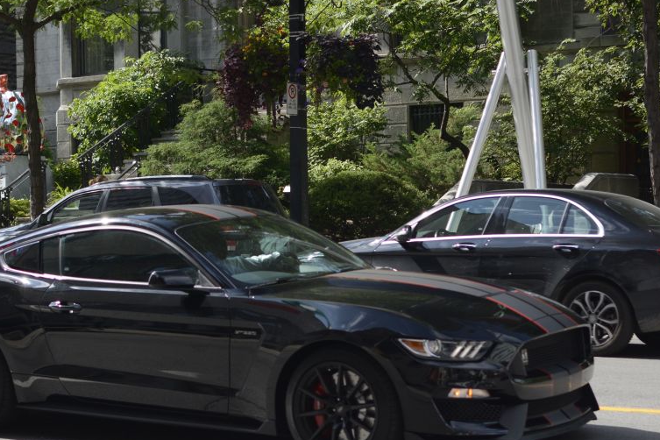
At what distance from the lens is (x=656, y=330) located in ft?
37.6

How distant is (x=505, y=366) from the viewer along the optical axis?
264 inches

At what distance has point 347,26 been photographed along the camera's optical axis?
22.5 meters

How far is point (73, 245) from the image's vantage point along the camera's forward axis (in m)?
8.15

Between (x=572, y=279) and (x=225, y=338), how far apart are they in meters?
5.34

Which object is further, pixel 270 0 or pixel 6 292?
pixel 270 0

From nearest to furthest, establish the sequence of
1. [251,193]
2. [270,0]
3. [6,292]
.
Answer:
[6,292]
[251,193]
[270,0]

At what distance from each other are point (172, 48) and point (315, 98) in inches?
278

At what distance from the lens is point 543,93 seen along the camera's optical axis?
25.4 m

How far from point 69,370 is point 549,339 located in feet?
9.94

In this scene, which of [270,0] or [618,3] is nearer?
[618,3]

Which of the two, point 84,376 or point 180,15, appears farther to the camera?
point 180,15

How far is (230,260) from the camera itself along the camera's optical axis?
7.67 meters

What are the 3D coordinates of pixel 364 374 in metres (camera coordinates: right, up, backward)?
(0.19, -0.85, -6.76)

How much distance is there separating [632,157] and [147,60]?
12014 mm

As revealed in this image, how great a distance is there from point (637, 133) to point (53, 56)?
16872mm

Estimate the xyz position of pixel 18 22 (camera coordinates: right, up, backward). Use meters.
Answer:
(-5.63, 3.57, -22.27)

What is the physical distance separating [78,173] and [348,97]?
8.84 metres

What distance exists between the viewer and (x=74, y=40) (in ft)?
114

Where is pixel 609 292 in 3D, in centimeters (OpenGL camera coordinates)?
(261, -68, -1157)

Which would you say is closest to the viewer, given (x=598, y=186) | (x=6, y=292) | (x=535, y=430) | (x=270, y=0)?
(x=535, y=430)

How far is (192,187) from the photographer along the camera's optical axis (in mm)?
16691

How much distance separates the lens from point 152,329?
7.52m
